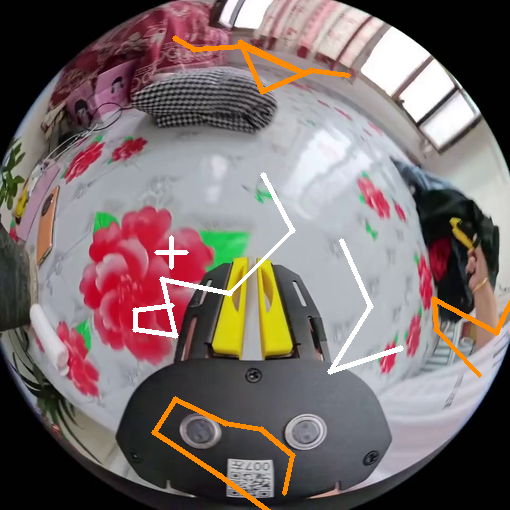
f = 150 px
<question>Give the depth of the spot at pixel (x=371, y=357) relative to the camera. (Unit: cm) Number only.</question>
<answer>20.2</answer>
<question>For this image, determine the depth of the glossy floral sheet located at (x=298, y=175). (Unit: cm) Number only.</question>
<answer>25.5</answer>
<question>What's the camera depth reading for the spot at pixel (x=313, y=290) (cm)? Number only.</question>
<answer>20.3</answer>
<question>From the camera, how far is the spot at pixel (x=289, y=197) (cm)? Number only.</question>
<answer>23.4</answer>
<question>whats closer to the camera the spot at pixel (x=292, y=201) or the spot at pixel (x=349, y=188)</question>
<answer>spot at pixel (x=292, y=201)</answer>
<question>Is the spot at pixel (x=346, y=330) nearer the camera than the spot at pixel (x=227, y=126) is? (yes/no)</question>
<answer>Yes</answer>
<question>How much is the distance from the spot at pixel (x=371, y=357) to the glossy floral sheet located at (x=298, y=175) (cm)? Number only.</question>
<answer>38.7</answer>
